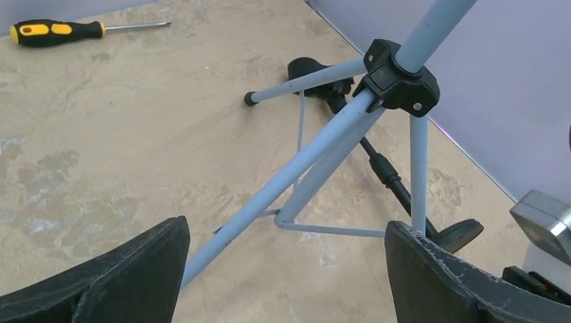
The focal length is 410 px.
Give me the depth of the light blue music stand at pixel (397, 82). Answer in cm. Roughly 26.2 cm
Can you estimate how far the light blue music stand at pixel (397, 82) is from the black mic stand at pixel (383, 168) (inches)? Roughly 11.2 in
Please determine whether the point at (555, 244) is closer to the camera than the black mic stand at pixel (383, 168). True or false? True
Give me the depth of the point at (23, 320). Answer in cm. Roughly 6.5 cm
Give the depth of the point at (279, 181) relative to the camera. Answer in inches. Roughly 11.6 in
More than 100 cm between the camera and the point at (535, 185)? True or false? False
